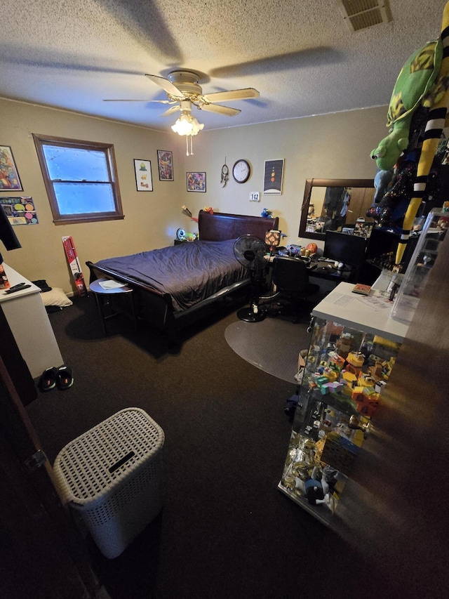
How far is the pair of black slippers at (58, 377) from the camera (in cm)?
202.7
